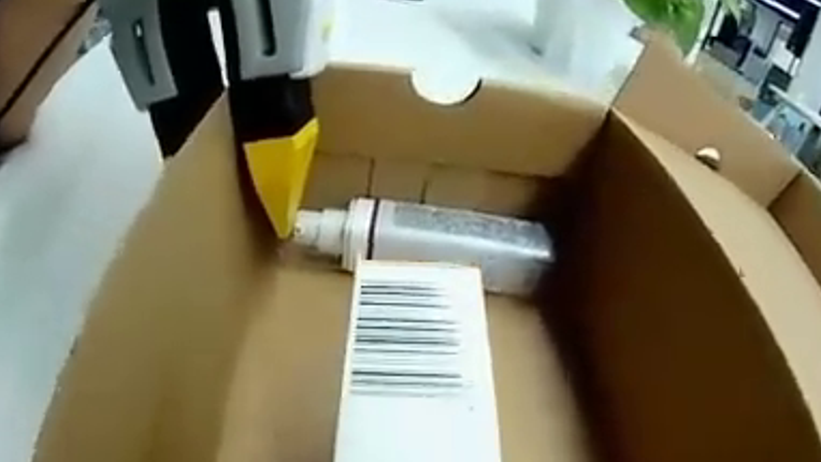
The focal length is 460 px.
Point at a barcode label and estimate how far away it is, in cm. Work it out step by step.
Location: (407, 331)
Endpoints: (353, 337), (461, 337)
Apparent size = 461 − 353 = 108 px
Real size ≈ 2.1 cm
Depth = focal length × real size / apparent size = 460 × 2.1 / 108 = 8.9 cm
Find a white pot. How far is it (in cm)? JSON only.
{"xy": [583, 24], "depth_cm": 48.8}
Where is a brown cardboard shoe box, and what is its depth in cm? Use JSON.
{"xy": [716, 379], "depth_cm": 10.8}
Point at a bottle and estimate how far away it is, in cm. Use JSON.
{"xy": [377, 228], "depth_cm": 18.9}
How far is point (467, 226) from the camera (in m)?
0.195
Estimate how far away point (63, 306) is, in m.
0.171
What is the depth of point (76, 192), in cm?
22.7
